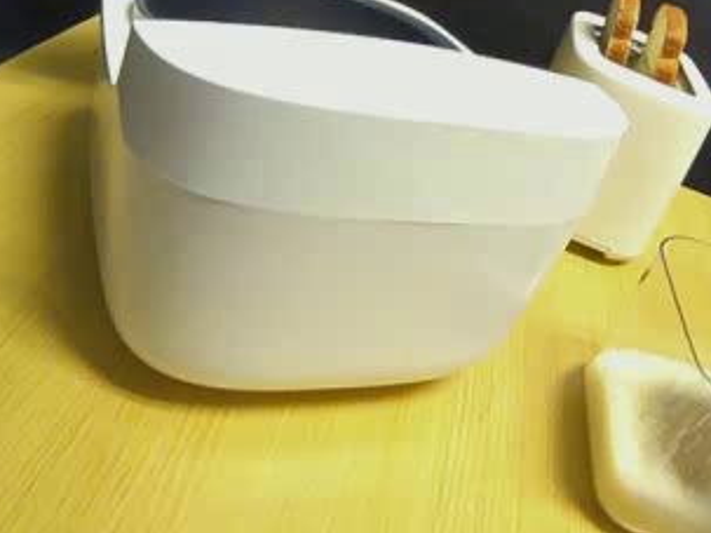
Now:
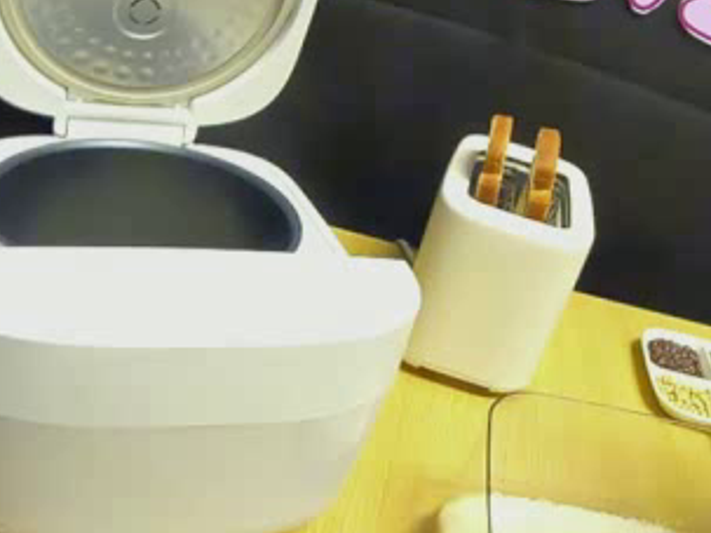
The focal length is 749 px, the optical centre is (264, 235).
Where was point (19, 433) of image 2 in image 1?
[221, 221]
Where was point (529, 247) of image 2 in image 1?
[661, 109]
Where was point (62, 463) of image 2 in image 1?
[257, 264]
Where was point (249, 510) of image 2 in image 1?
[425, 344]
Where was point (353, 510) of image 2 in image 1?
[502, 361]
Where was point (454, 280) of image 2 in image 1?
hidden
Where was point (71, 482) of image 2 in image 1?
[259, 291]
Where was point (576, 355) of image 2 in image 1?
[675, 238]
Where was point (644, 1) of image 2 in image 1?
out of view
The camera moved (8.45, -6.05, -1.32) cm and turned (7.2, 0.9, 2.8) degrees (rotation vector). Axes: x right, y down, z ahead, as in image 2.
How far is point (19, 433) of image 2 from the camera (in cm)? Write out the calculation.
Same point in image 1: (221, 221)
Lens distortion: too large to triangulate
Depth ≈ 28.7 cm
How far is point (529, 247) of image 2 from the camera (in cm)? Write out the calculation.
Same point in image 1: (661, 109)
Lens distortion: too large to triangulate
Depth ≈ 49.3 cm
